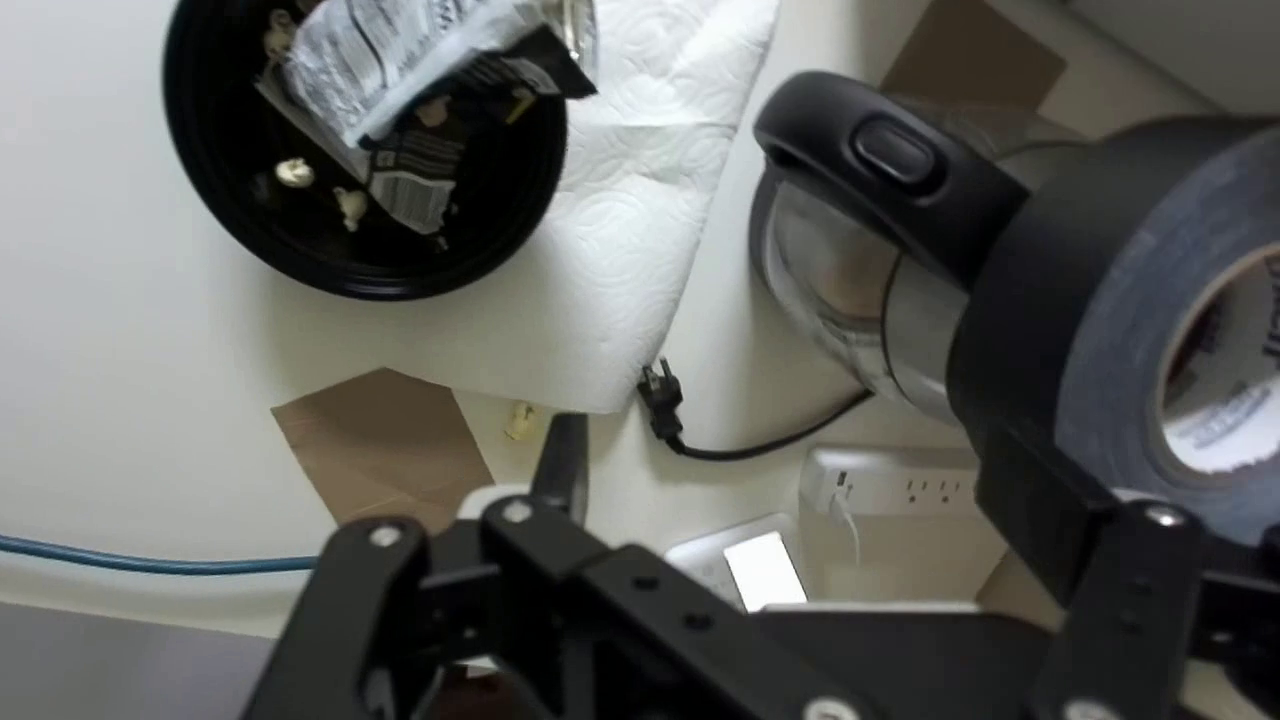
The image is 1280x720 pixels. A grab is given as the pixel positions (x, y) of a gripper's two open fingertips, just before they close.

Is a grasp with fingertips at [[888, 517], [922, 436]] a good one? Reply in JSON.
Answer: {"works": true}

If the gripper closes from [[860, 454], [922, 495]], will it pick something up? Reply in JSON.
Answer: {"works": false, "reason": "too_narrow"}

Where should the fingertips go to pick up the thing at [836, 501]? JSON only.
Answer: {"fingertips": [[887, 517], [922, 436]]}

